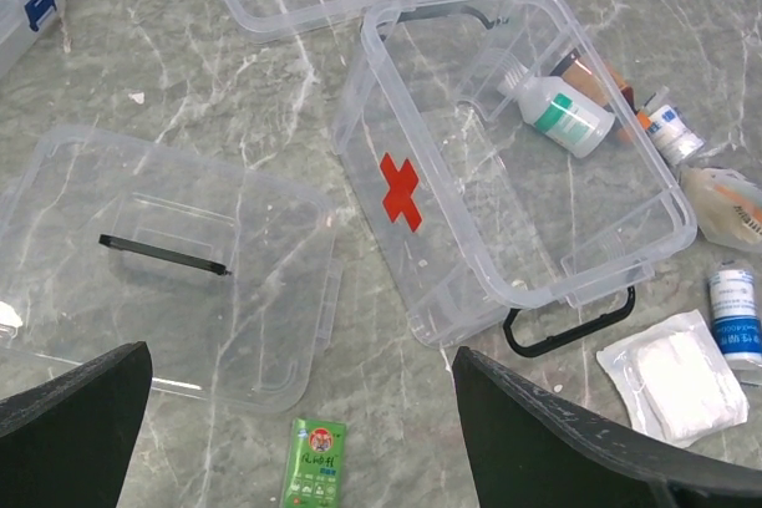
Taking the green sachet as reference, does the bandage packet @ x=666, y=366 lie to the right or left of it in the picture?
right
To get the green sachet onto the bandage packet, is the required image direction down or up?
up
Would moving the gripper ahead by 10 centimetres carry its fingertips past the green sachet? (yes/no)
yes
